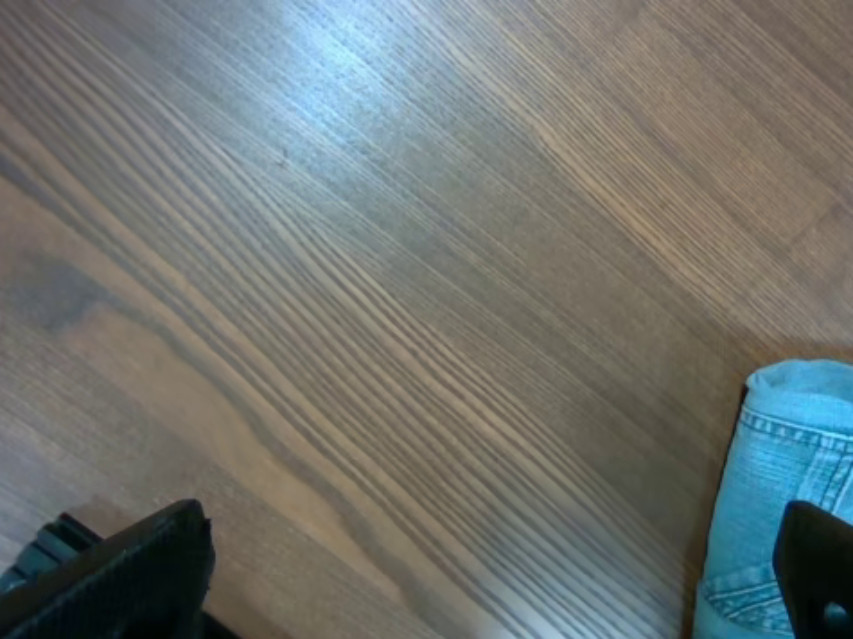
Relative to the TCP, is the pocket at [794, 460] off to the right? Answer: Yep
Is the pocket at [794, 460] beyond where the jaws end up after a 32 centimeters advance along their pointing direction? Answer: Nope
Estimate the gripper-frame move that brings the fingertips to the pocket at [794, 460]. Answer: Right 16.7 centimeters; down 14.0 centimeters; forward 18.9 centimeters
